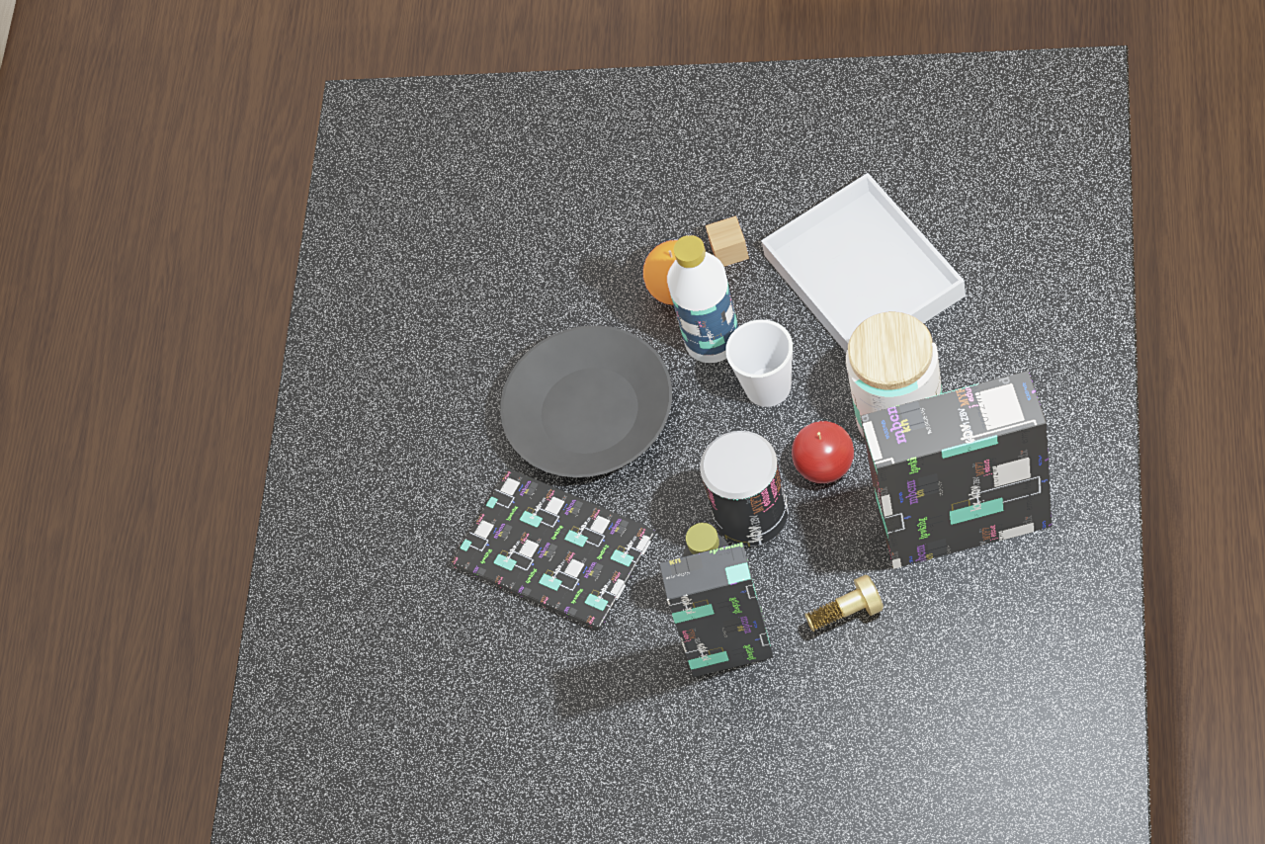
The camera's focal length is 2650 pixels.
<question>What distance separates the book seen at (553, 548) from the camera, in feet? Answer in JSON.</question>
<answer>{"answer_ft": 8.6}</answer>
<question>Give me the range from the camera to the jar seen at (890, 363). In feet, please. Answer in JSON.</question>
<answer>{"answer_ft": 8.3}</answer>
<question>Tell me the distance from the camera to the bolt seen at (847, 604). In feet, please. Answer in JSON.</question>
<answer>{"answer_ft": 8.3}</answer>
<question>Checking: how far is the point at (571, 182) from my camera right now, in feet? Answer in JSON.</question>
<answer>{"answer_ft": 9.4}</answer>
